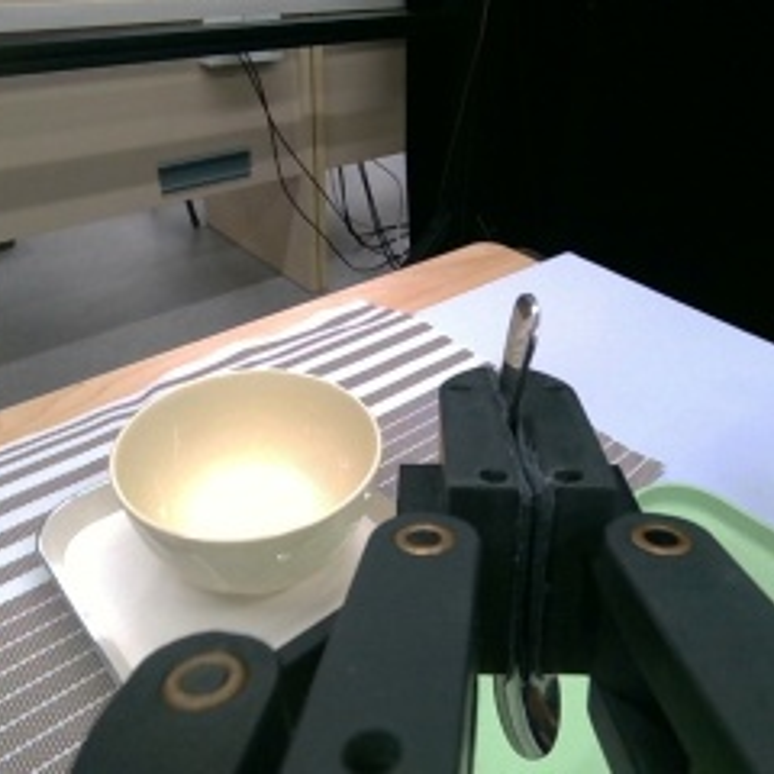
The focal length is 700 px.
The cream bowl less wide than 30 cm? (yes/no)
Yes.

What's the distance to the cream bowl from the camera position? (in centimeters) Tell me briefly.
It's about 37.3 cm away.

